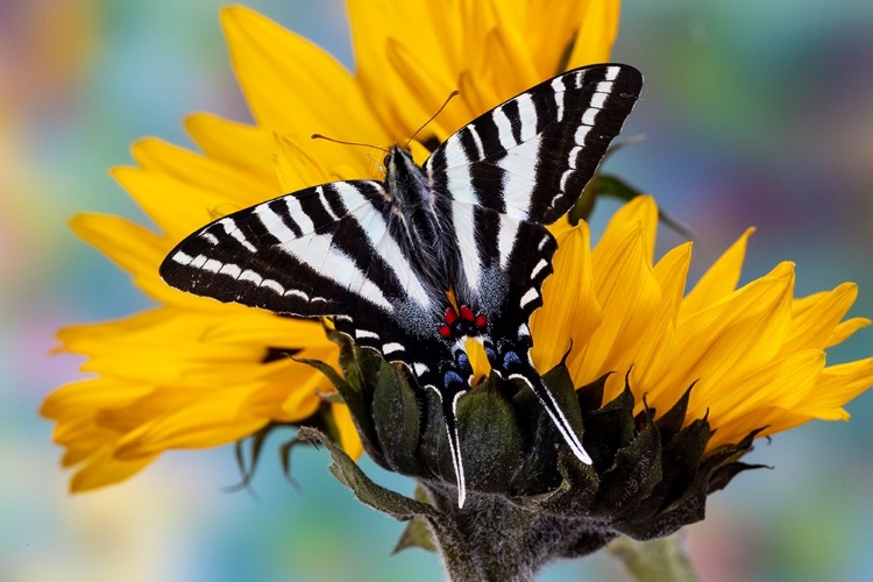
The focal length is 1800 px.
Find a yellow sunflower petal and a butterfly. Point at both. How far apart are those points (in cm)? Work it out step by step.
Yellow sunflower petal: pixel (617, 303), depth ≈ 24.3 cm
Butterfly: pixel (428, 242), depth ≈ 25.7 cm
Offset across the image ≈ 2.7 cm
Depth offset = 25.7 - 24.3 = 1.4 cm
Straight-line distance = sqrt(offset across the image^2 + depth offset^2) = sqrt(2.7^2 + 1.4^2) = 3.0 cm
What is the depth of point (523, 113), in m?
0.252
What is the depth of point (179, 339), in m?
0.296
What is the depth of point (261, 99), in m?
0.298
